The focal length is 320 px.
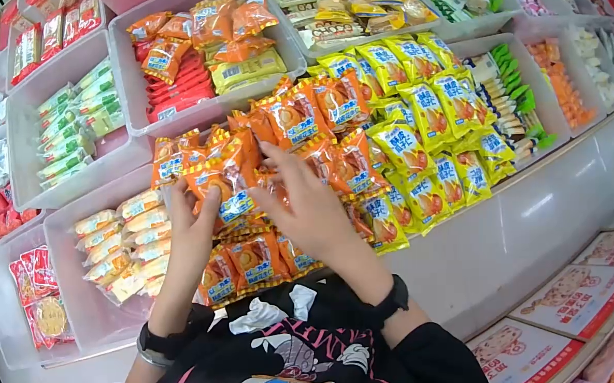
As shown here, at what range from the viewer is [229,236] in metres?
0.48

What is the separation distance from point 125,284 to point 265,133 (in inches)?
17.94

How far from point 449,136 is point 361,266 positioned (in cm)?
28.1

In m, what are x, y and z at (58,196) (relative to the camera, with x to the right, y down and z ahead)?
(-0.486, -0.004, 0.494)

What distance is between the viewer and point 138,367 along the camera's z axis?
0.30 m

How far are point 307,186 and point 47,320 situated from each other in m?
0.72

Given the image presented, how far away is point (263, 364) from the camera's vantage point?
26.3 centimetres

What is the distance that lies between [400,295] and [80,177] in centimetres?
59.2

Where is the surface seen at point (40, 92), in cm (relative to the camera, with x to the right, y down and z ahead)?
(-62.3, -27.1, 54.7)

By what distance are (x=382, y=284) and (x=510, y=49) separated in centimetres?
74.8

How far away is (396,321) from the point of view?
0.32m

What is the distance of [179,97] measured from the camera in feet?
1.78

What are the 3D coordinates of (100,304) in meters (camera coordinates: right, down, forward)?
(-0.451, 0.248, 0.566)

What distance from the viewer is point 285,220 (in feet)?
1.04

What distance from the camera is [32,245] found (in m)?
0.56

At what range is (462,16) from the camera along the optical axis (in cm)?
61.4

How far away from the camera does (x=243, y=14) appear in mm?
485

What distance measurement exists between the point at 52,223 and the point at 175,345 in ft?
1.48
